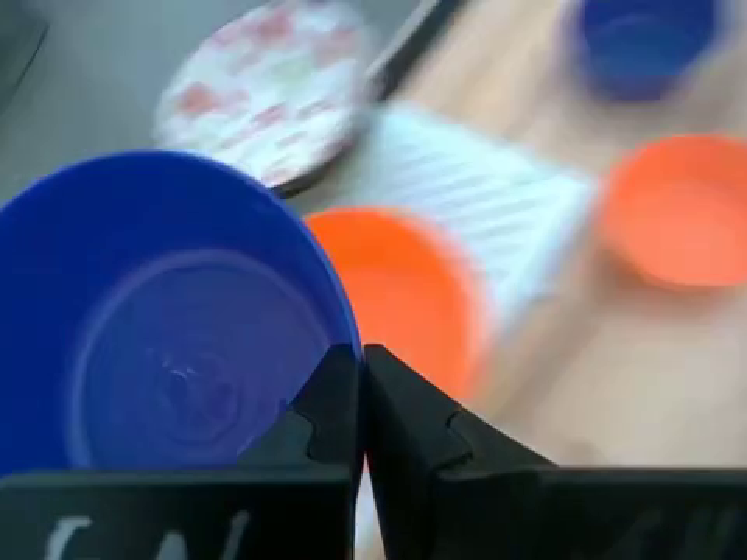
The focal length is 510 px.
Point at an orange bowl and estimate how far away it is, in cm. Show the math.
Pixel: (701, 220)
Edge pixels: (701, 136), (701, 287)
Size in pixels = 287 − 136 = 151 px
Actual size ≈ 11.1 cm
Distance = focal length × actual size / size in pixels = 510 × 11.1 / 151 = 37.5 cm
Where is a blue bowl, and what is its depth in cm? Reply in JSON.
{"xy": [140, 313], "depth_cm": 15.6}
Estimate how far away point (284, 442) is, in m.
0.07
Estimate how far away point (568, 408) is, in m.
0.37
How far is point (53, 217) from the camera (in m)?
0.14
